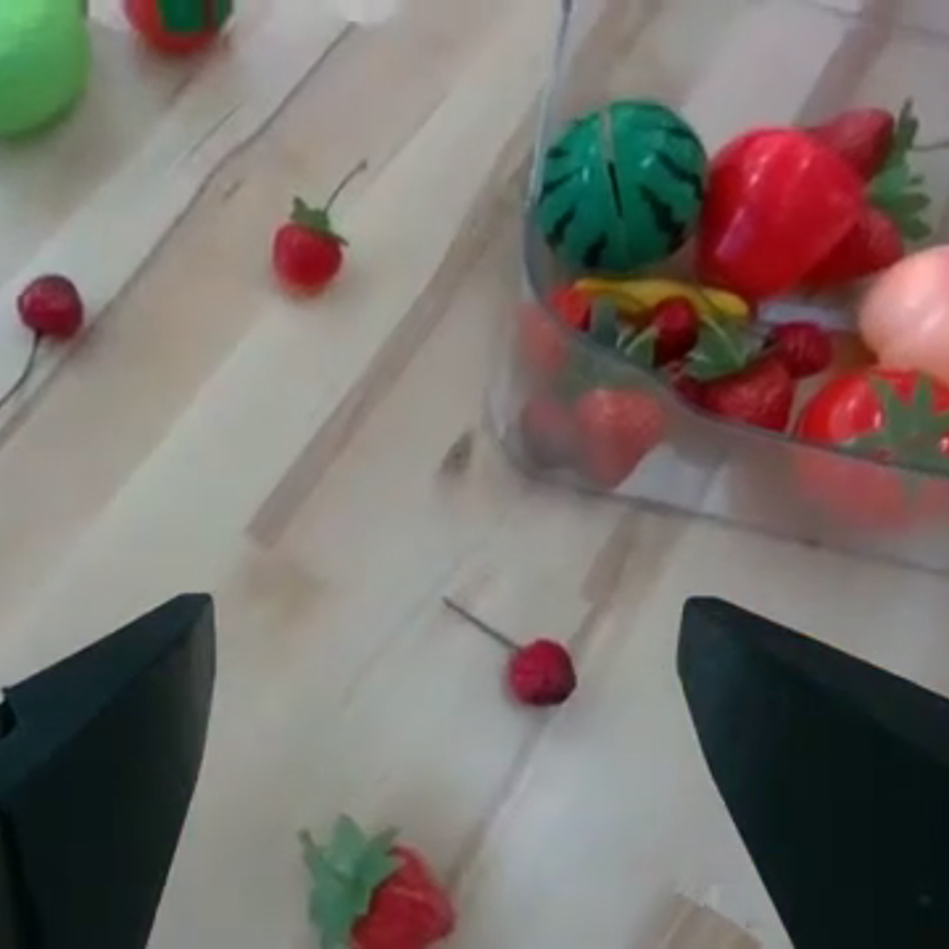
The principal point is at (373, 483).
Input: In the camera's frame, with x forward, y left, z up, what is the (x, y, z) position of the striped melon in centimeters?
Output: (29.0, -8.5, 10.3)
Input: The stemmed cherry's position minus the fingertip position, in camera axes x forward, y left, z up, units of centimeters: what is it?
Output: (16.4, -4.4, -4.1)
